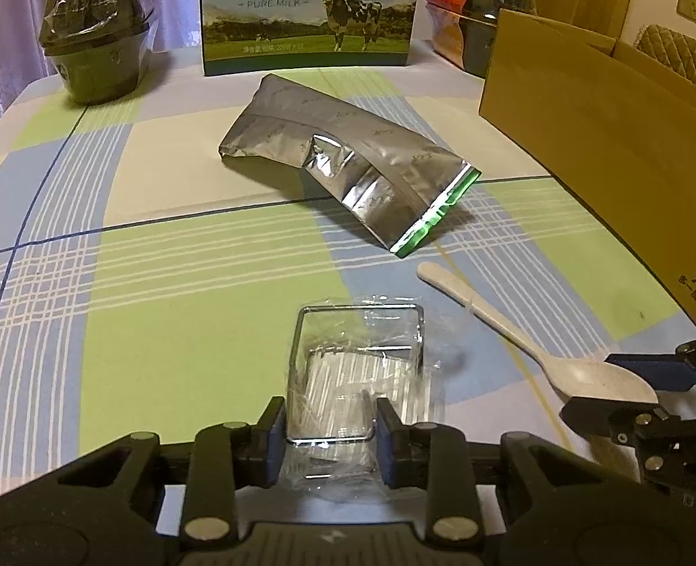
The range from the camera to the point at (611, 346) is 21.9 cm.
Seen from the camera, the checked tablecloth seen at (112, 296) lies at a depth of 21.4 cm.
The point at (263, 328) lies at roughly 21.0 cm from the camera.
